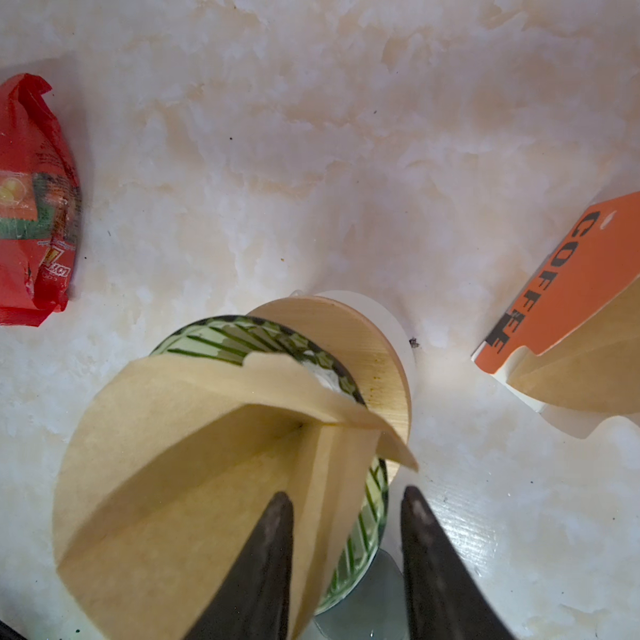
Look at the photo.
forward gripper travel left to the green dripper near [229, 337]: 35 mm
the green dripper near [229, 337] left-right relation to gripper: left
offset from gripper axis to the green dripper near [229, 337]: left: 35 mm, then up: 28 mm
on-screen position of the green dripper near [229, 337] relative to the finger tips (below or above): above
